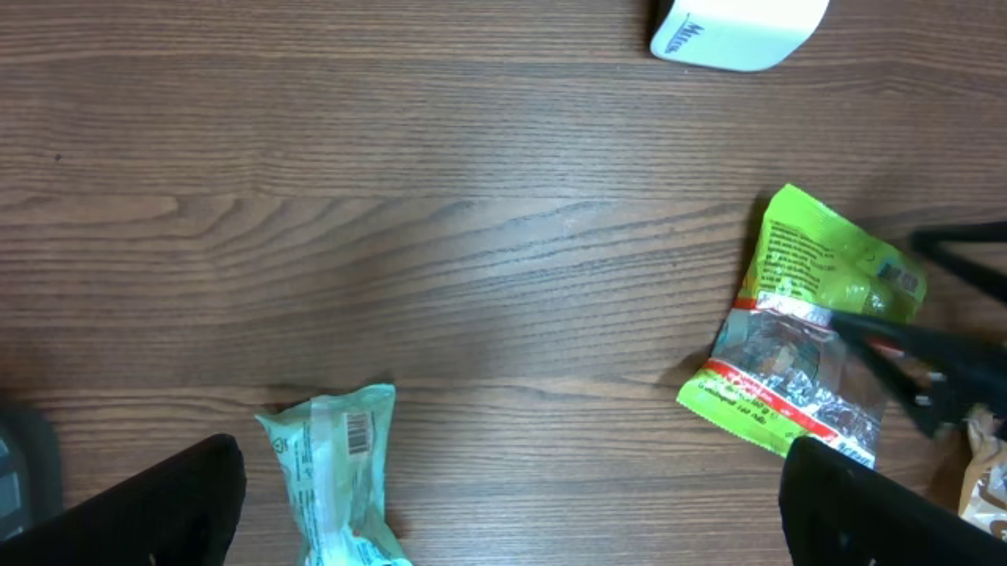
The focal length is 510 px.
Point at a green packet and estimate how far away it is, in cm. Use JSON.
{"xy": [774, 390], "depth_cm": 32.0}
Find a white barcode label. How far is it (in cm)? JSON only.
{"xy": [357, 422], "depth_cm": 31.7}
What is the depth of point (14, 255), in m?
0.32
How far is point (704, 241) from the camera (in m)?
0.35
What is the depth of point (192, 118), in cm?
32.2
